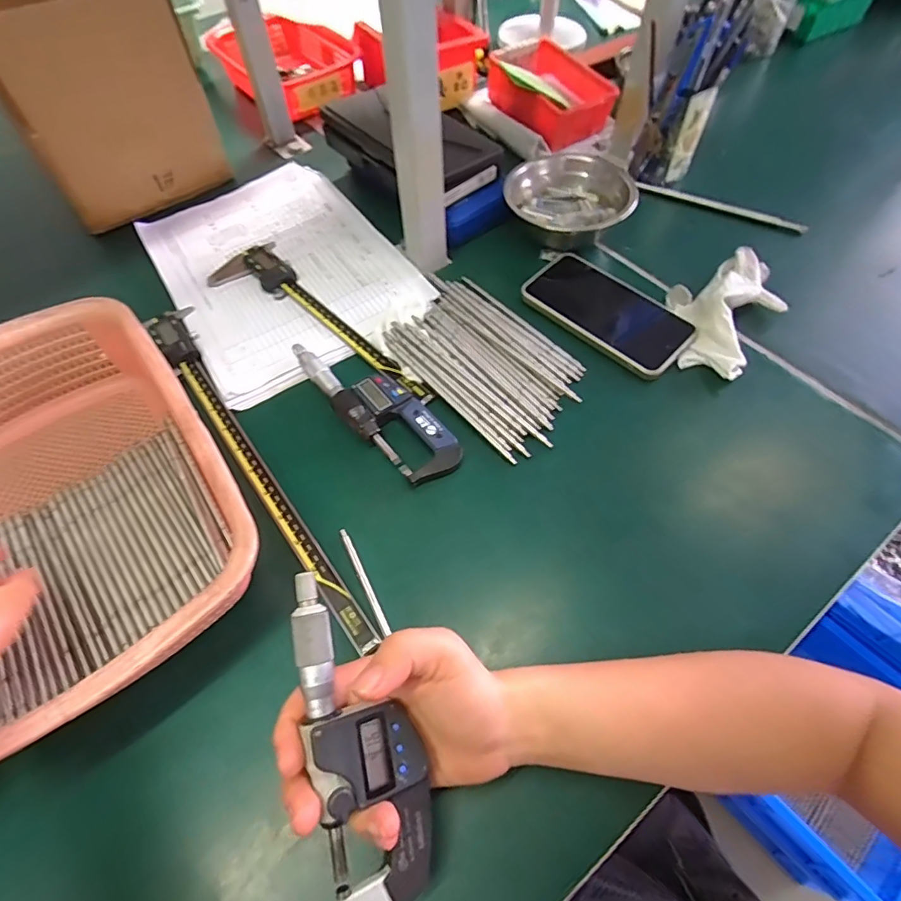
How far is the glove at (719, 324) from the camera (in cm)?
47.5
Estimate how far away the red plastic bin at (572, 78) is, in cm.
63.0
